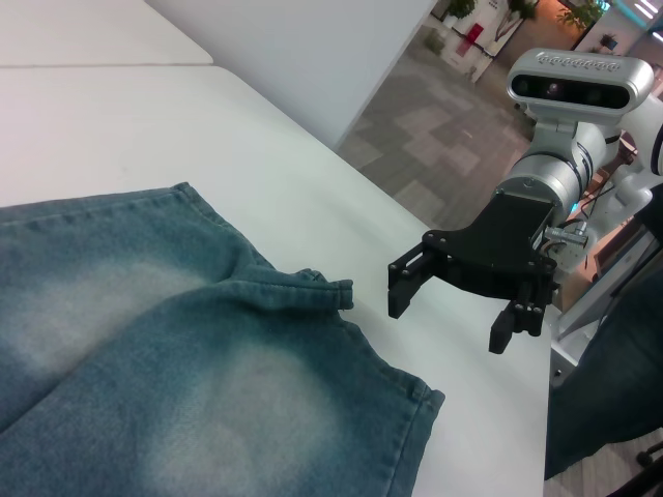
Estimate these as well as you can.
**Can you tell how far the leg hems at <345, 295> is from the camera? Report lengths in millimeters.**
Close to 466 mm.

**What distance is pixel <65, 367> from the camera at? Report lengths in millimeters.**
Roughly 317 mm.

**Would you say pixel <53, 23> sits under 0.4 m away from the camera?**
No

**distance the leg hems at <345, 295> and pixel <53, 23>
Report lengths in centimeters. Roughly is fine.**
About 43 cm apart.

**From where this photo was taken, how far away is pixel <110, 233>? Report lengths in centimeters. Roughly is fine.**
42 cm.

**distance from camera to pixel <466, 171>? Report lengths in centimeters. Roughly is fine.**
Its depth is about 362 cm.

